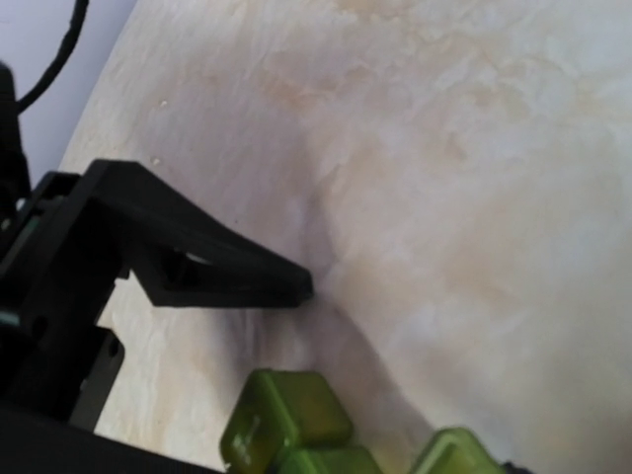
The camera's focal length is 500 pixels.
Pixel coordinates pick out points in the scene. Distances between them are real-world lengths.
Straight-line distance, the spot at (298, 90) to the spot at (297, 47): 0.029 meters.
Looking at the spot at (350, 55) and the spot at (416, 89), the camera sits closer to the spot at (416, 89).
In the real scene, the spot at (247, 184) and the spot at (416, 89) are separated by 0.099 meters, point to point.
The estimated depth of the spot at (273, 356) from the camera is 0.185 meters.
